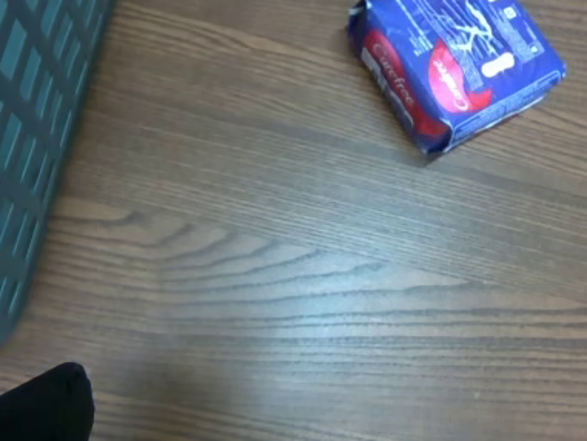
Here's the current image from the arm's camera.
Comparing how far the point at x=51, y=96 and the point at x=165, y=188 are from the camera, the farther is the point at x=165, y=188.
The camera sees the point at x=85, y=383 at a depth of 10 centimeters.
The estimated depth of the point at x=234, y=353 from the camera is 35 centimeters.
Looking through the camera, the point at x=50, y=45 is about 29 centimeters away.
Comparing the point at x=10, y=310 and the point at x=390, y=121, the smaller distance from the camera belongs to the point at x=10, y=310.
